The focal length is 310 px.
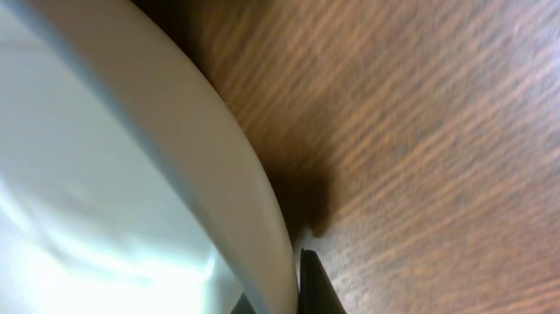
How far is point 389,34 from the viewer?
0.066 m

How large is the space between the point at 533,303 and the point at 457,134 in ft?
0.195

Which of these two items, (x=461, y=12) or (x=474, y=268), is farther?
(x=474, y=268)

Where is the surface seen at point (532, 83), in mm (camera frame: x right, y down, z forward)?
(52, -15, 62)

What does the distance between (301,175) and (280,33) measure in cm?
3.9

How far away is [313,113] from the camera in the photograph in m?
0.080

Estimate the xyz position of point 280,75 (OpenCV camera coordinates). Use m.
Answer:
(0.000, -0.021, 0.077)

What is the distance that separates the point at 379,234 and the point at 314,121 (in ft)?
0.132

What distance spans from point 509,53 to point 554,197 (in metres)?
0.038

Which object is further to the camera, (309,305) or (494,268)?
(494,268)

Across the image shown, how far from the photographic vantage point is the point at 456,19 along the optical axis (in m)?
0.061

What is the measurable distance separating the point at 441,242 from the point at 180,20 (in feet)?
0.306

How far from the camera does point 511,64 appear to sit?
62 mm

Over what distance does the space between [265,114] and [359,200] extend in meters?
0.036

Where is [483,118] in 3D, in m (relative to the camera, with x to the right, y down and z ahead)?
(0.046, -0.009, 0.068)

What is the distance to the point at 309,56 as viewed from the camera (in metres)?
0.073

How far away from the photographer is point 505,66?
0.204ft

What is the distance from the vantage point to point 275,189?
0.313 feet

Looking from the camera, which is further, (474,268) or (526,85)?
(474,268)

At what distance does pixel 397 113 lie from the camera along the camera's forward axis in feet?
0.240

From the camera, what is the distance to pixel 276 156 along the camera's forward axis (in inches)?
3.51
